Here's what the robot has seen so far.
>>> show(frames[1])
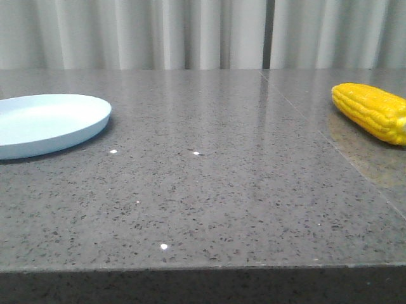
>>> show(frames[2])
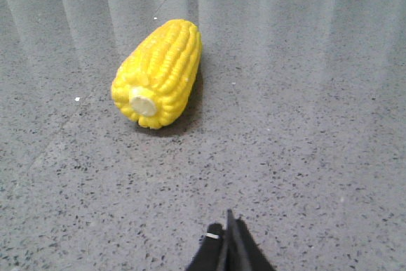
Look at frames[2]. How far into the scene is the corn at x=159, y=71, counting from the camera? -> Roughly 8.8 inches from the viewpoint.
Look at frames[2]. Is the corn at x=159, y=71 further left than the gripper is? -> yep
